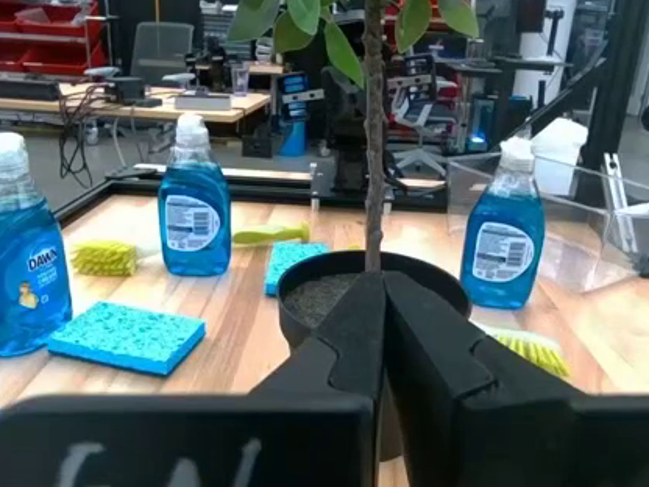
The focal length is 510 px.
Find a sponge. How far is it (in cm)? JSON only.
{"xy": [119, 336], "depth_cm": 39.5}
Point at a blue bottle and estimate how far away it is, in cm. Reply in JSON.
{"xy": [503, 239], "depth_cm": 48.0}
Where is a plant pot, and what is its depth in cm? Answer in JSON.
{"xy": [344, 261], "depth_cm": 36.8}
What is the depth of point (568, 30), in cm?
402.2
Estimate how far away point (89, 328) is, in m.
0.40
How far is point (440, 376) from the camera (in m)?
0.07
